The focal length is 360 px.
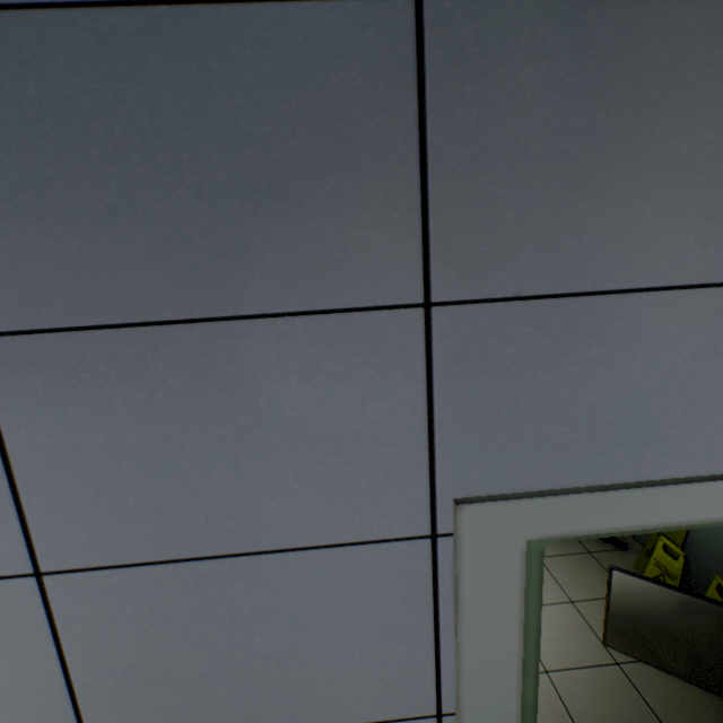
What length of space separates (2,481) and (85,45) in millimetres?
777

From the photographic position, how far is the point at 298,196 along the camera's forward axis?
62cm

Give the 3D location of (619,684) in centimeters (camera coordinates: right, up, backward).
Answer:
(168, -210, -236)

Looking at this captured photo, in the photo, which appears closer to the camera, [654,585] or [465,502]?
[465,502]

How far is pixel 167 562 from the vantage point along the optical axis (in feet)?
2.45

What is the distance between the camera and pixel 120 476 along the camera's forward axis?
704 millimetres

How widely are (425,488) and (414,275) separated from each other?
1.42 feet

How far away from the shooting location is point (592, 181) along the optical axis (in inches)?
25.5

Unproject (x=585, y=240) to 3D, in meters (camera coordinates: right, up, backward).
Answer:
(0.41, 0.22, -0.67)

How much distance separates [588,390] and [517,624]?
1.77ft

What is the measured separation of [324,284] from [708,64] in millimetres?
759

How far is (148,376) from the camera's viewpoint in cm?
67

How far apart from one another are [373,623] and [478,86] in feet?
3.53

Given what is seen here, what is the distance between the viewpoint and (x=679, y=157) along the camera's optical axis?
2.12 ft

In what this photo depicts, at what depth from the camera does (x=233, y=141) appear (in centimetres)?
60

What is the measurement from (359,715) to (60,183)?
1.26 meters

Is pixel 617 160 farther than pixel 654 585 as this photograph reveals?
No

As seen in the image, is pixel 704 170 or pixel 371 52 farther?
pixel 704 170

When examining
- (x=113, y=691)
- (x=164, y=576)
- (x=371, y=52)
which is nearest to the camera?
(x=371, y=52)

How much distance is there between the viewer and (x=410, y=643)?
0.82 m

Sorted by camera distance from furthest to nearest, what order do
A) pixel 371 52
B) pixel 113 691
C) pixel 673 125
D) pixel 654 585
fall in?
pixel 654 585, pixel 113 691, pixel 673 125, pixel 371 52

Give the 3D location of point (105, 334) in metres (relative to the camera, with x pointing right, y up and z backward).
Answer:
(-0.46, 0.05, -0.65)

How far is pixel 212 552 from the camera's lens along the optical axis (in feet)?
2.46
